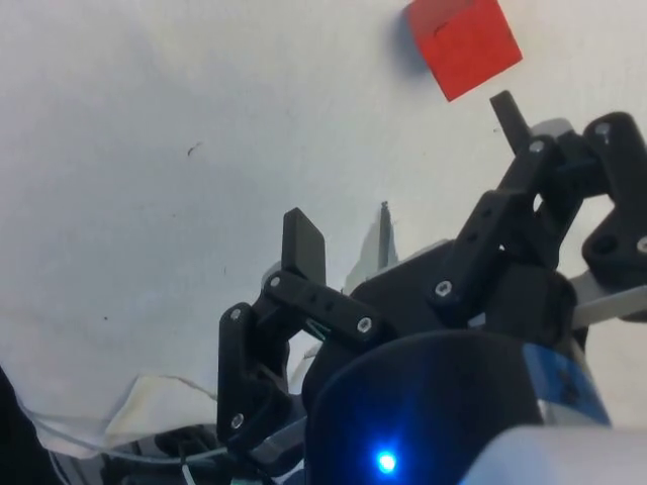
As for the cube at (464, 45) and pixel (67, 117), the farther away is pixel (67, 117).
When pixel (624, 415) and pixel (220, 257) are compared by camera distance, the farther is pixel (624, 415).
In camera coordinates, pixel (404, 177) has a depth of 48.6 centimeters.
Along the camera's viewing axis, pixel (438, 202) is 50.3 centimeters out.
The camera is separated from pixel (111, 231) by 51.7 centimeters.
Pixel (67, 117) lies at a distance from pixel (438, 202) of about 28.9 centimeters.
